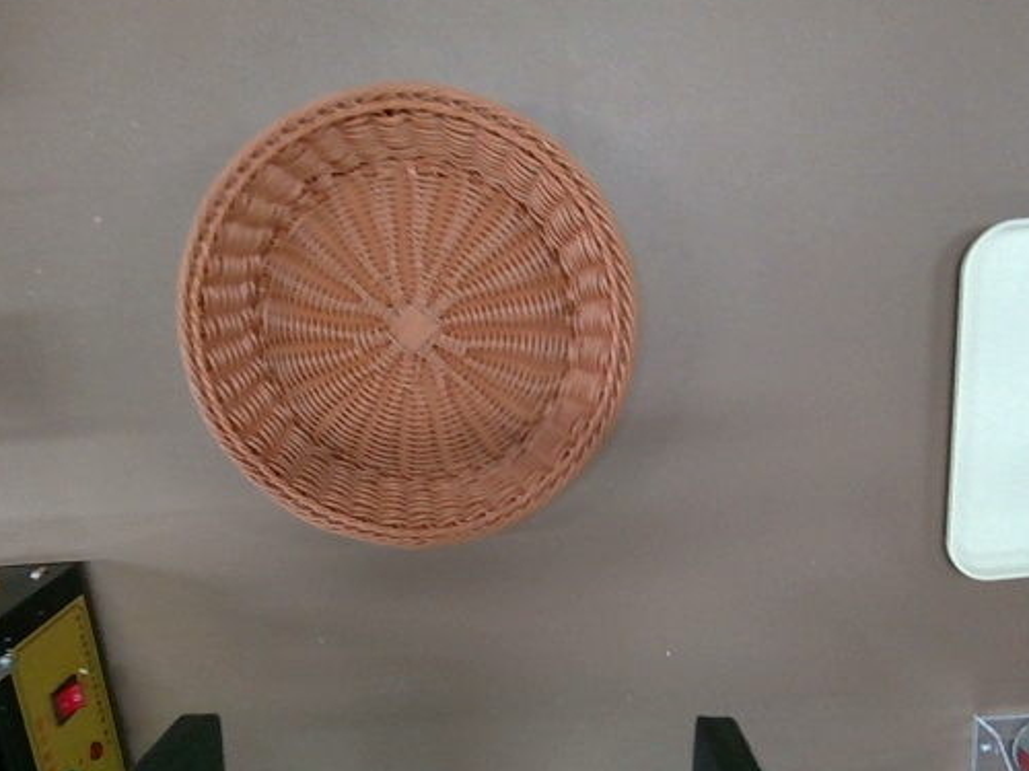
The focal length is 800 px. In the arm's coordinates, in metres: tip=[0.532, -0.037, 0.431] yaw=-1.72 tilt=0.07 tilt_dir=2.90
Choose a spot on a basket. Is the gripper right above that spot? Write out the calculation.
Basket: pixel (406, 309)
Spot straight below the gripper: (507, 411)
Gap right in the picture ~ -0.068 m
Gap up in the picture ~ 0.072 m
Picture right, in the arm's axes = (cos(yaw), sin(yaw)) = (cos(-1.72), sin(-1.72)) = (-0.149, -0.989)
Picture up, in the arm's axes = (-sin(yaw), cos(yaw)) = (0.989, -0.149)
Move = gap right * picture right + gap up * picture up = -0.068 * (-0.149, -0.989) + 0.072 * (0.989, -0.149) = (0.081, 0.057) m
Goal = tip + move = (0.532, -0.037) + (0.081, 0.057) = (0.613, 0.020) m
Distance to move = sqrt(0.081**2 + 0.057**2) = 0.099 m
Lined up (within 0.02 m)? 0.099 >= 0.02, so no
